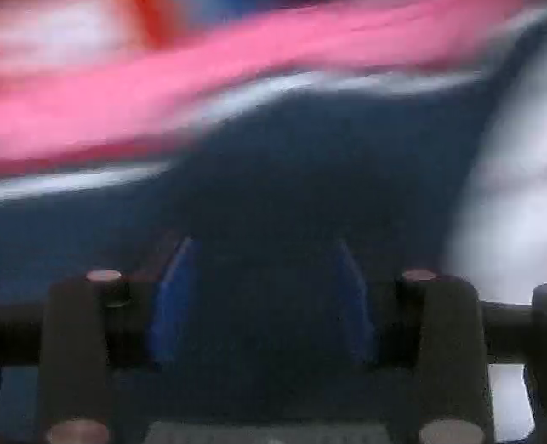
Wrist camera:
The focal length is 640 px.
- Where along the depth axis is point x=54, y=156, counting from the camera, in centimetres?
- 31.0 centimetres
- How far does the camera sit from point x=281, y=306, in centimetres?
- 20.9 centimetres
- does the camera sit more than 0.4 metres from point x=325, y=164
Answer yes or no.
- no
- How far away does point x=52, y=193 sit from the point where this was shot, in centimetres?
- 28.3 centimetres
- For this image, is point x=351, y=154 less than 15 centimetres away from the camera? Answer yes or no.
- no
